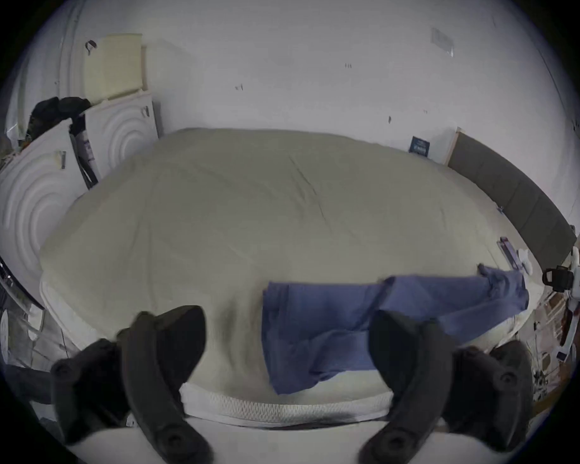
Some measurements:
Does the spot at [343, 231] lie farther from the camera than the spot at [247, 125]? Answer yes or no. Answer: No
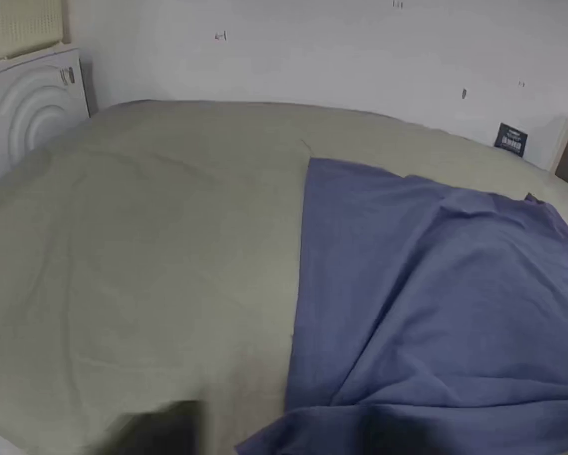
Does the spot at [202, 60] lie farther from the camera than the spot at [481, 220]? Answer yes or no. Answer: Yes
